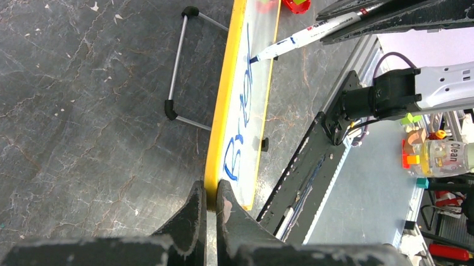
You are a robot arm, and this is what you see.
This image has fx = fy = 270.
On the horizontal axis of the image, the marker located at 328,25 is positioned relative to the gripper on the right.
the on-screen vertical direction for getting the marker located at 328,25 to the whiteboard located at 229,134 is down
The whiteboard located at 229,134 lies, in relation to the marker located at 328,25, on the left side of it in the image.
